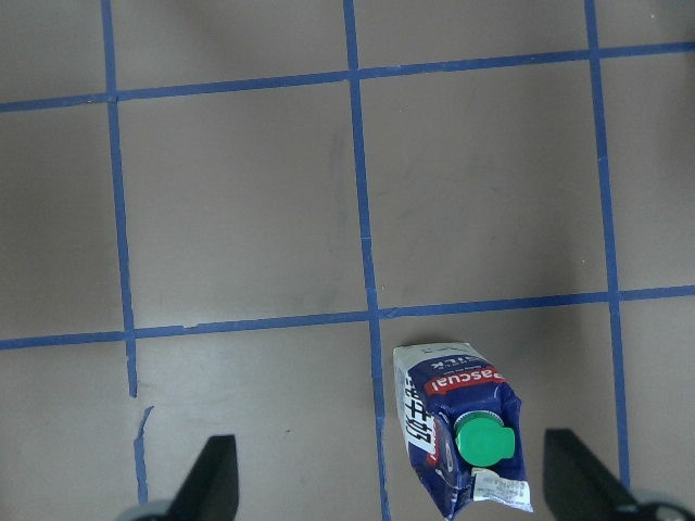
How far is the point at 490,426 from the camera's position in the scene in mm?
309

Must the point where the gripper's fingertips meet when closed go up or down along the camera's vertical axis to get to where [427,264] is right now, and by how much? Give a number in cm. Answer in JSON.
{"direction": "up", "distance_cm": 5.4}

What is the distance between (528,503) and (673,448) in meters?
0.30

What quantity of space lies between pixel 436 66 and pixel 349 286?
0.759 ft

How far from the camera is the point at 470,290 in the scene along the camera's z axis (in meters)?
0.50

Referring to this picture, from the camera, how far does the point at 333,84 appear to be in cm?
49.7

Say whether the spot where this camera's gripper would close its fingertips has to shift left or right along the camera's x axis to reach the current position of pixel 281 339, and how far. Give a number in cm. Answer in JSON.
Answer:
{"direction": "left", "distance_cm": 7.9}

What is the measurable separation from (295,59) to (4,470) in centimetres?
51.1

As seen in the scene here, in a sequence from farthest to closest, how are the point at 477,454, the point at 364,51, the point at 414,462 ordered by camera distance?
the point at 364,51 > the point at 414,462 > the point at 477,454

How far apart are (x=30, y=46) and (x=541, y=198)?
52.9 centimetres

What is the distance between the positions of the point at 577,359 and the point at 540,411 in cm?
6.3

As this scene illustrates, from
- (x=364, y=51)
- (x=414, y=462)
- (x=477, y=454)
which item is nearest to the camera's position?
(x=477, y=454)

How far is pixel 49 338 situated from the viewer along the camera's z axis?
50.8 cm

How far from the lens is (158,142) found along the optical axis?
1.645 feet

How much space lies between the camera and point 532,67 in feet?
1.62

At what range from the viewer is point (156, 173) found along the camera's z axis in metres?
0.50

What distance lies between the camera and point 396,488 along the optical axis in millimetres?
504

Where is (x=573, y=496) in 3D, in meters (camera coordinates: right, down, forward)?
(0.056, 0.059, 0.125)

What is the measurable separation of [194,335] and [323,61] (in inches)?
11.82

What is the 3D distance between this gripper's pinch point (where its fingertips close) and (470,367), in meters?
0.20

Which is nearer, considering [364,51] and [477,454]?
[477,454]

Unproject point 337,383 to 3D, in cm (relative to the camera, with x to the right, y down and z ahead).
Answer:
(-1.3, 12.3, 50.3)

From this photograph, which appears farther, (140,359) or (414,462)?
(140,359)

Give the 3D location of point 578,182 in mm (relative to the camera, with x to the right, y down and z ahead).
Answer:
(224, -76, 494)

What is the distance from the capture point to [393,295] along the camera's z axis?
50.0 cm

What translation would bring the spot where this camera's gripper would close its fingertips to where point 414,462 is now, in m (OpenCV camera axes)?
(0.037, 0.095, 0.220)
